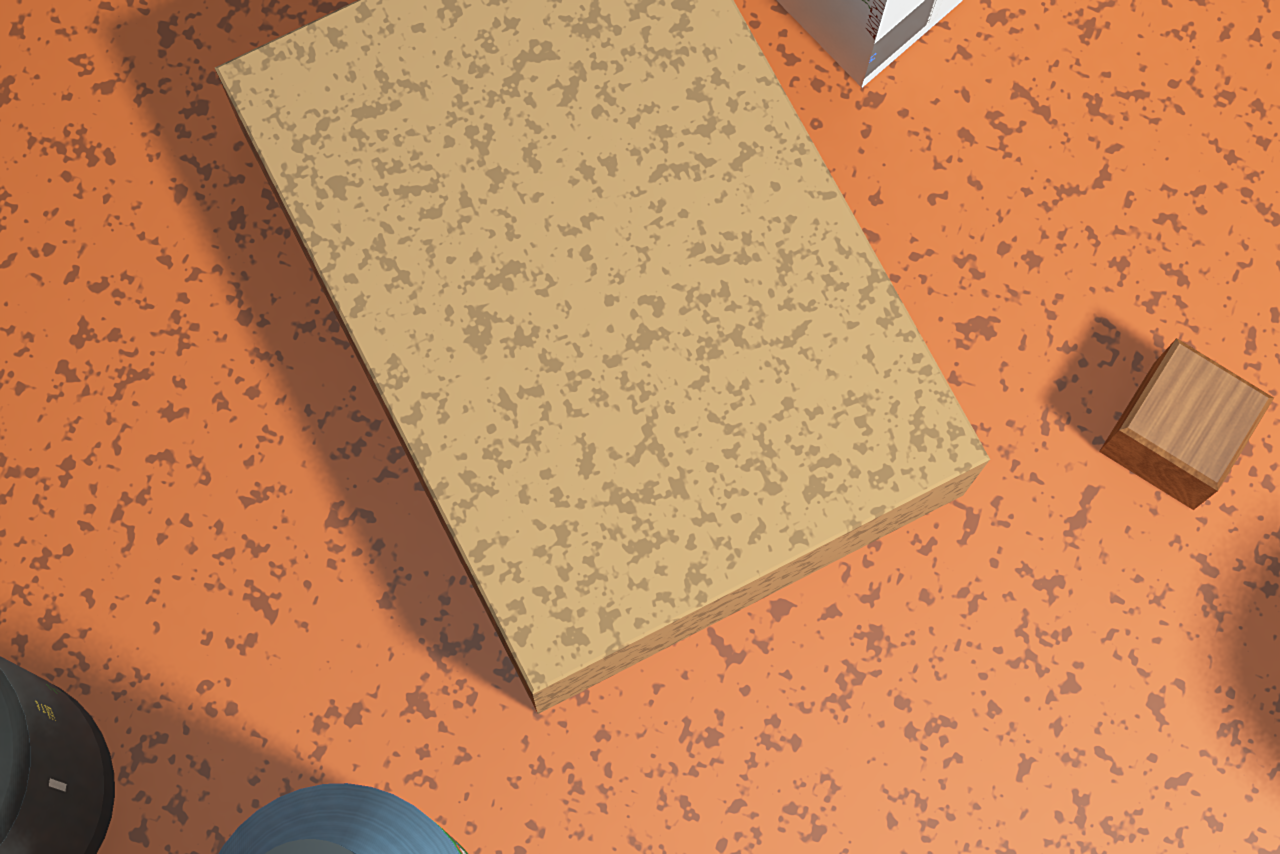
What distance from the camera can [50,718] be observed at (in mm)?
582

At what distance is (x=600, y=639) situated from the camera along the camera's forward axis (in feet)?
1.989

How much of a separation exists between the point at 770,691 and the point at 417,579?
0.329 feet

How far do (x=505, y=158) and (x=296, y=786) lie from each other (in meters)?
0.176

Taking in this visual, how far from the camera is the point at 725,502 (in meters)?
0.614

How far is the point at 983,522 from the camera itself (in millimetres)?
665

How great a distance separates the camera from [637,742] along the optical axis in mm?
650

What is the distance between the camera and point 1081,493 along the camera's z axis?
0.667 meters

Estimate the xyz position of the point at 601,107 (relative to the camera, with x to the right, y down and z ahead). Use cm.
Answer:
(-1.0, -8.4, 63.7)

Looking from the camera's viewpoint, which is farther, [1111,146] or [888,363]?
[1111,146]

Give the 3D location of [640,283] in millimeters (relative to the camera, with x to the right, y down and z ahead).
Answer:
(0, -37, 627)

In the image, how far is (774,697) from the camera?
0.654 m

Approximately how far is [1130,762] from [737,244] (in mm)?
175

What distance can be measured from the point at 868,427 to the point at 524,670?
107 millimetres

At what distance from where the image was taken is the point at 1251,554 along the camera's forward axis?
0.664m

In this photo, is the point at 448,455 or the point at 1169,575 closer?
the point at 448,455

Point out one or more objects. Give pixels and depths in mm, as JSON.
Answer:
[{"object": "box", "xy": [602, 309], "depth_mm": 625}]
